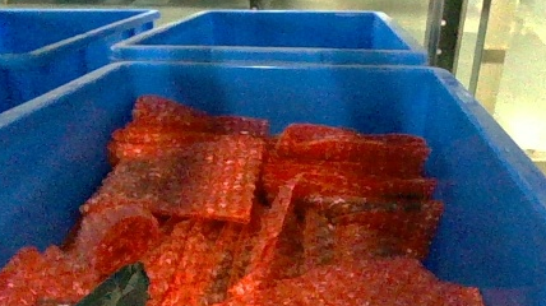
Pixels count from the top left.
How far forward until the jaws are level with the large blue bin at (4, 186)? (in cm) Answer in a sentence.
The forward offset of the large blue bin at (4, 186) from the gripper's fingertips along the gripper's pointing direction is 20.8 centimeters.
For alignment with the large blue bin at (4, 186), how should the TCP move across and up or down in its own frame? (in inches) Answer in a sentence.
The in-plane displacement from the gripper axis to the large blue bin at (4, 186) amounts to 8.4 inches to the left and 4.6 inches down.
